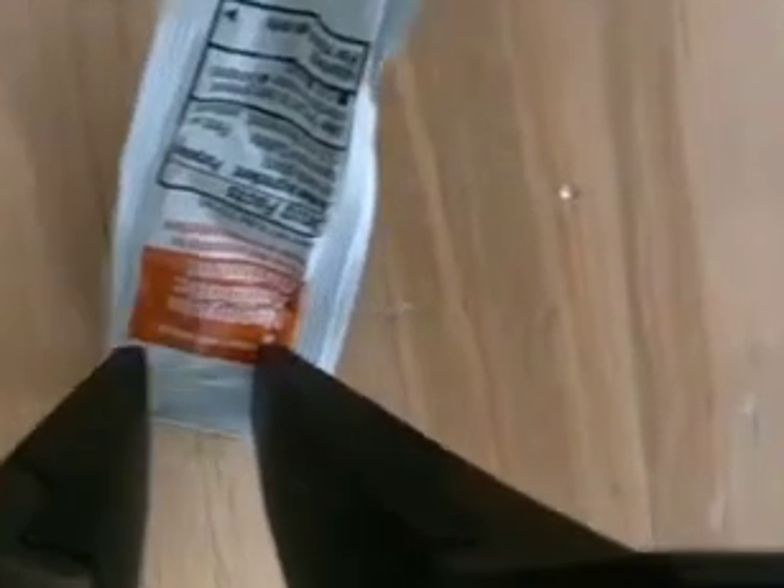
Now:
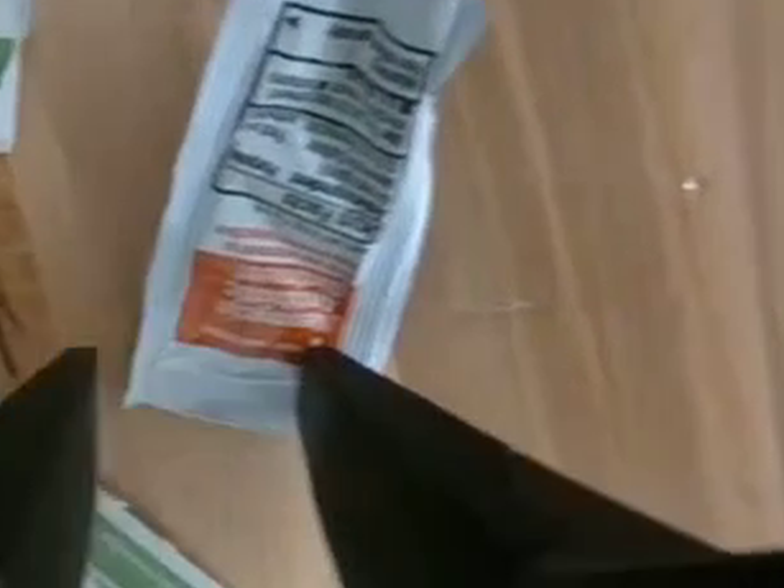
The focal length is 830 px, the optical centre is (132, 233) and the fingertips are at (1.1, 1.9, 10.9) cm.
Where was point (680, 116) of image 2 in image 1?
[557, 127]
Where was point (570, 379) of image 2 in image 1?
[455, 381]
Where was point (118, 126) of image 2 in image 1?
[12, 121]
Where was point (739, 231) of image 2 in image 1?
[610, 239]
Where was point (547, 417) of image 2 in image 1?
[431, 419]
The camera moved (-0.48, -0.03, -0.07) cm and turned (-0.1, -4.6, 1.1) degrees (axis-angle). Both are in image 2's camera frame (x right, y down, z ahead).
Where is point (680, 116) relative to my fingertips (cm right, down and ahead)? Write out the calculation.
Same point in image 1: (557, 127)
Lens distortion: small
With the camera's turn undone = (557, 127) rotated by (0.1, 4.6, -1.1) degrees = (643, 111)
Disparity in x = 643 - 680 = -37 px
Pixels from centre = 643 - 132 = 511 px
Depth = (focal length * move right - pixels from centre * move ahead) / disparity = (830 * (-0.48) - 511 * (-0.07)) / (-37) = (-398.4 - (-35.77)) / (-37) = -362.63 / (-37) = 9.8 cm
Right of the camera = (x - centre x) * depth / focal length = (680 - 132) * 9.8 / 830 = 6.5 cm
Down from the camera = (y - centre y) * depth / focal length = (116 - 233) * 9.8 / 830 = -1.4 cm
Offset = (right, down, depth) - fingertips = (6.5, -1.4, 9.8) - (1.1, 1.9, 10.9) = (5.4, -3.3, -1.1) cm
Between the fingers? no
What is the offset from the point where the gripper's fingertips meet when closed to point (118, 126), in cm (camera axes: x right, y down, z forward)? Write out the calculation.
Same point in image 1: (12, 121)
Lens distortion: small
With the camera's turn undone = (12, 121) rotated by (0.1, 4.6, -1.1) degrees = (77, 122)
Disparity in x = 77 - 118 = -41 px
Pixels from centre = 77 - 132 = -55 px
Depth = (focal length * move right - pixels from centre * move ahead) / disparity = (830 * (-0.48) - (-55) * (-0.07)) / (-41) = (-398.4 - 3.85) / (-41) = -402.25 / (-41) = 9.8 cm
Right of the camera = (x - centre x) * depth / focal length = (118 - 132) * 9.8 / 830 = -0.2 cm
Down from the camera = (y - centre y) * depth / focal length = (126 - 233) * 9.8 / 830 = -1.3 cm
Offset = (right, down, depth) - fingertips = (-0.2, -1.3, 9.8) - (1.1, 1.9, 10.9) = (-1.3, -3.2, -1.1) cm
Between the fingers? no
